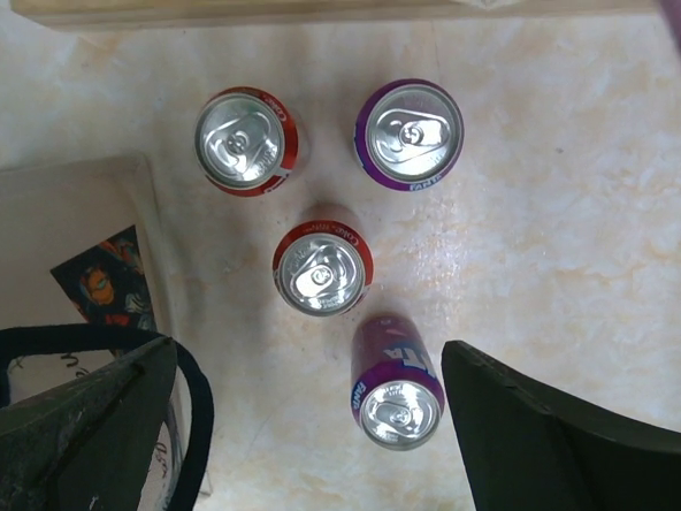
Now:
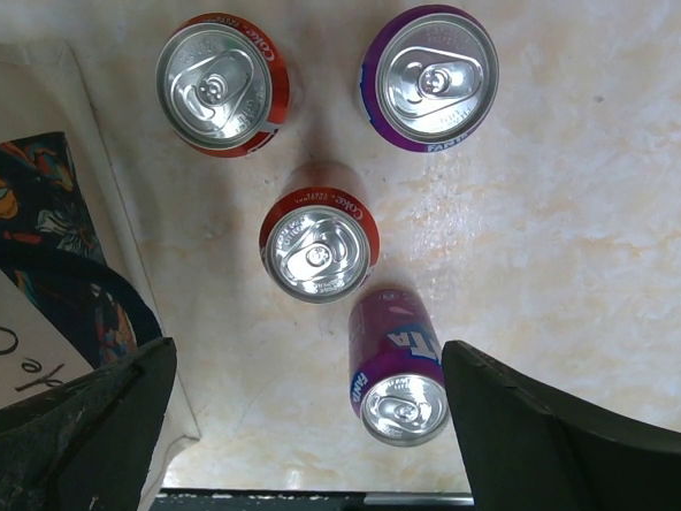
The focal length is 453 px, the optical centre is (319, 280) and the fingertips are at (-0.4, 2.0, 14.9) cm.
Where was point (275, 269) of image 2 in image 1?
[285, 288]
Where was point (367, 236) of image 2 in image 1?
[362, 259]
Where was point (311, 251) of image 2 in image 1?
[315, 271]
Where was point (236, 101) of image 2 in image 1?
[256, 152]
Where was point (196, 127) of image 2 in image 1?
[223, 171]
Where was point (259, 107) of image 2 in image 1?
[274, 156]
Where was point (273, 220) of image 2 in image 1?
[283, 247]
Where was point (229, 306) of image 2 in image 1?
[243, 333]
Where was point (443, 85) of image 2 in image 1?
[419, 137]
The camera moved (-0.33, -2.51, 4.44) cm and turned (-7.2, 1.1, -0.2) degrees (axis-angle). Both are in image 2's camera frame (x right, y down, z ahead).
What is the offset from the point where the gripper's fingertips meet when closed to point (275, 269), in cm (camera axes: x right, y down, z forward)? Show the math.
Same point in image 1: (285, 288)
Lens distortion: small
Without the rotation = (285, 288) rotated by (7.2, -1.1, 0.2) degrees = (276, 231)
Shift in y = 231 - 269 = -38 px
Pixels from centre = 231 - 280 = -49 px
Depth = (focal length * move down - pixels from centre * move ahead) / shift = (453 * (-2.51) - (-49) * 4.44) / (-38) = (-1137.03 - (-217.56)) / (-38) = -919.47 / (-38) = 24.2 cm
Right of the camera = (x - centre x) * depth / focal length = (275 - 319) * 24.2 / 453 = -2.4 cm
Down from the camera = (y - centre y) * depth / focal length = (269 - 280) * 24.2 / 453 = -0.6 cm
From the fingertips = (right, down, depth) - fingertips = (-2.4, -0.6, 24.2) - (-0.4, 2.0, 14.9) = (-2.0, -2.6, 9.3) cm
Is that point where the fingertips would close? no
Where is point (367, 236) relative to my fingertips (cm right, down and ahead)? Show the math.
Same point in image 1: (362, 259)
Lens distortion: small
Without the rotation = (362, 259) rotated by (7.2, -1.1, 0.2) degrees = (354, 202)
Shift in y = 202 - 236 = -34 px
Pixels from centre = 202 - 280 = -78 px
Depth = (focal length * move down - pixels from centre * move ahead) / shift = (453 * (-2.51) - (-78) * 4.44) / (-34) = (-1137.03 - (-346.32)) / (-34) = -790.71 / (-34) = 23.3 cm
Right of the camera = (x - centre x) * depth / focal length = (367 - 319) * 23.3 / 453 = 2.5 cm
Down from the camera = (y - centre y) * depth / focal length = (236 - 280) * 23.3 / 453 = -2.3 cm
From the fingertips = (right, down, depth) - fingertips = (2.5, -2.3, 23.3) - (-0.4, 2.0, 14.9) = (2.9, -4.3, 8.4) cm
Is that point where the fingertips would close? no
